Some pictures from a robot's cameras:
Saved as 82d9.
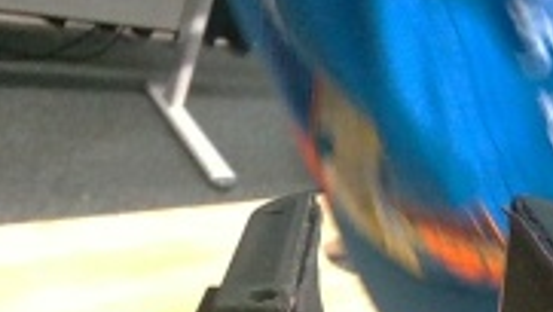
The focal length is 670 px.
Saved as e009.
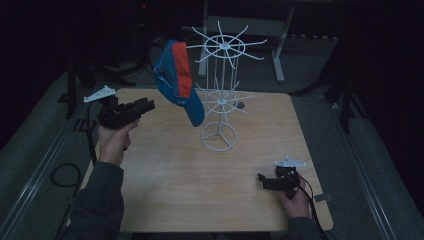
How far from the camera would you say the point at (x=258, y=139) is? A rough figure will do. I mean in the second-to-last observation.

199 cm

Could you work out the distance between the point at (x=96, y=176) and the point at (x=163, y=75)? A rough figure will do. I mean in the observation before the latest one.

62 cm

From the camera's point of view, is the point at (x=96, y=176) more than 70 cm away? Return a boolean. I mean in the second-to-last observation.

True

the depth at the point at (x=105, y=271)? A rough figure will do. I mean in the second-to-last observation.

45 cm

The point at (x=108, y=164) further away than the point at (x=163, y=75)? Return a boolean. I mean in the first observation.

False

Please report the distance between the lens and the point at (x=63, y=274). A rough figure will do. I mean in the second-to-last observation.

44 cm

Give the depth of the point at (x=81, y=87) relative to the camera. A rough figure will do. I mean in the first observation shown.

191 cm

